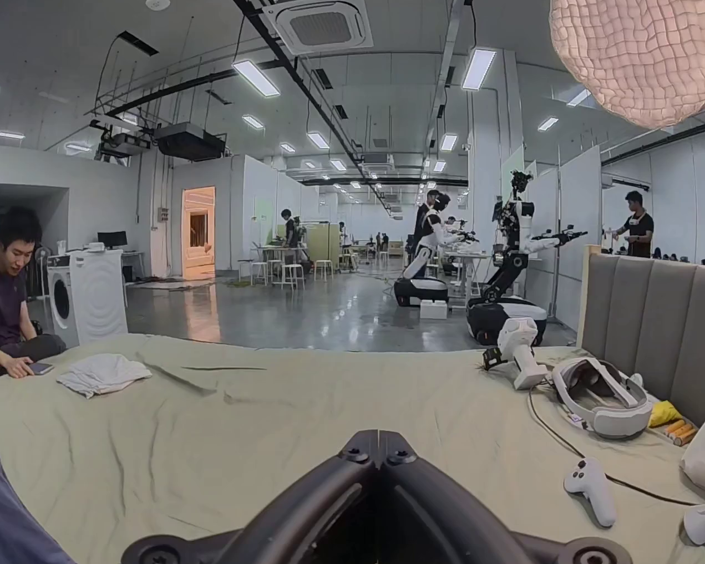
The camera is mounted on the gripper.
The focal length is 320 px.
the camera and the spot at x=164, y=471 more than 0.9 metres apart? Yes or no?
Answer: No
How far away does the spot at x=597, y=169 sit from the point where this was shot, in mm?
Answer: Around 1987 millimetres.
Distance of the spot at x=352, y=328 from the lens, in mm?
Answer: Roughly 3166 millimetres from the viewpoint.
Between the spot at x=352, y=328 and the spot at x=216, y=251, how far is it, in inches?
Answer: Roughly 206.2 inches.
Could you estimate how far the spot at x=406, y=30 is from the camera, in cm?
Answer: The camera is 440.9 centimetres from the spot at x=406, y=30.
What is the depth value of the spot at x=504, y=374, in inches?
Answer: Roughly 31.9 inches from the viewpoint.
